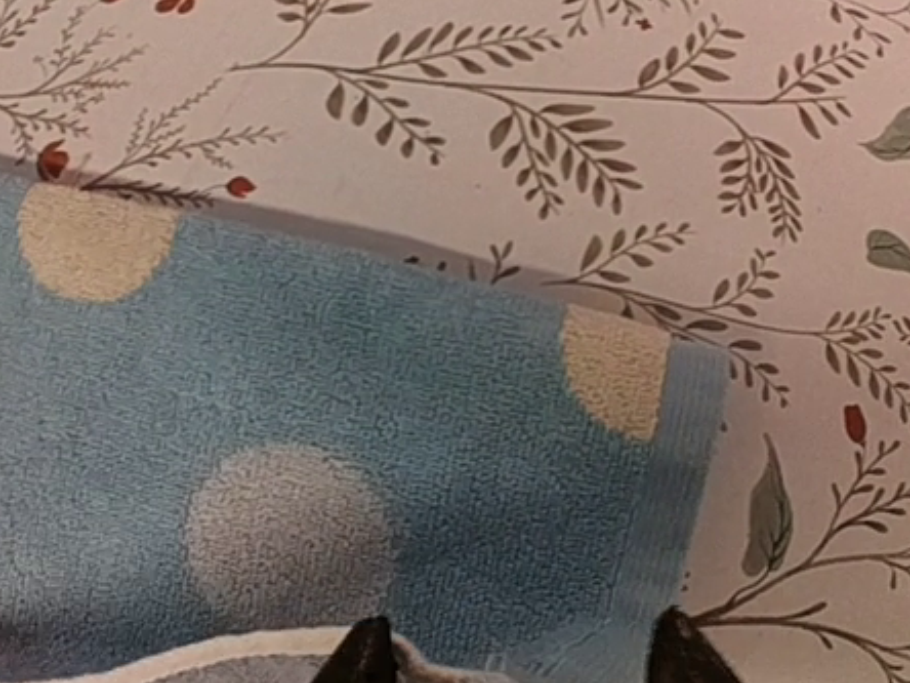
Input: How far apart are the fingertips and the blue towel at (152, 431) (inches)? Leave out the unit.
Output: 3.7
